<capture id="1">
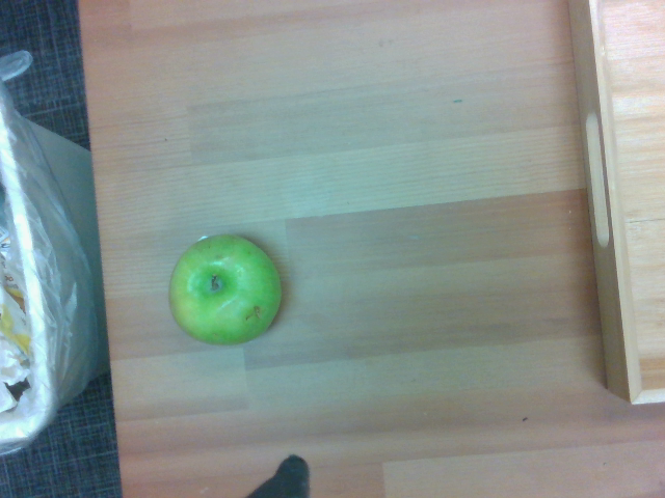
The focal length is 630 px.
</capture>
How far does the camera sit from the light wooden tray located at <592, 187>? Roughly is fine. 41 centimeters.
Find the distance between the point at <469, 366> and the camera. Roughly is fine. 42 centimeters.
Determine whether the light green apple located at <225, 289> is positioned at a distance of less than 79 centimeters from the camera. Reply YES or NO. YES.
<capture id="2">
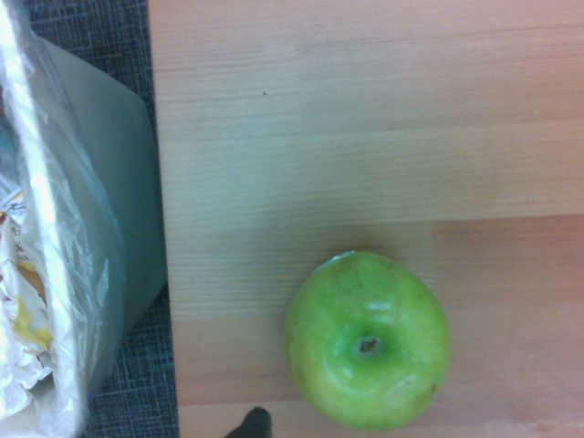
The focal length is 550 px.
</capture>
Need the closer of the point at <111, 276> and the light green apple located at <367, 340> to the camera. The light green apple located at <367, 340>.
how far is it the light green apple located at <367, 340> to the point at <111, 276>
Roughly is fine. 23 centimeters.
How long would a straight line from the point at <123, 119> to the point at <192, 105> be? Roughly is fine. 29 centimeters.
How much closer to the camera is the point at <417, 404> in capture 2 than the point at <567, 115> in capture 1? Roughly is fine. 22 centimeters.
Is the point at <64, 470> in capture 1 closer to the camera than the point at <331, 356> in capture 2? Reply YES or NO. NO.
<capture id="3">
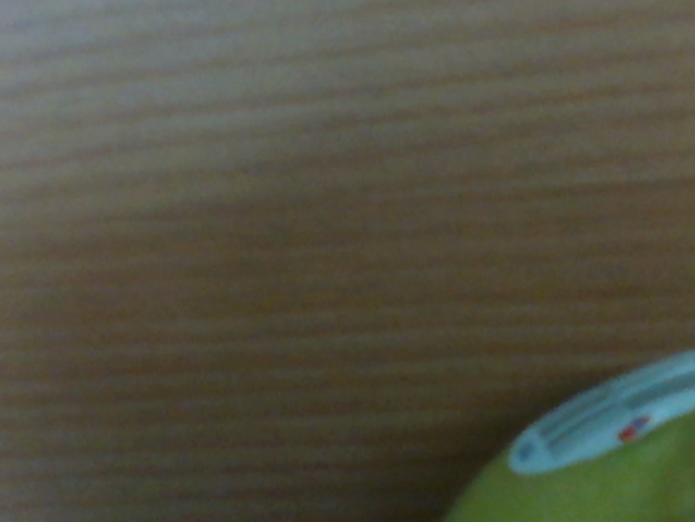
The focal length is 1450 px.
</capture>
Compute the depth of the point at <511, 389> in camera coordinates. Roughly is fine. 14 centimeters.
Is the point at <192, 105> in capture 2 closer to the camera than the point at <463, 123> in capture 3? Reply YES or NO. NO.
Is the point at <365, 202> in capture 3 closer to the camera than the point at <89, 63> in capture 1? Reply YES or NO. YES.
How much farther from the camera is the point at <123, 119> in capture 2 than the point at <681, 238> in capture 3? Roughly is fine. 39 centimeters.
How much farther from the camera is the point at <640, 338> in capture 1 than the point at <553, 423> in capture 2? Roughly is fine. 15 centimeters.
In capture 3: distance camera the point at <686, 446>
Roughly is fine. 12 centimeters.
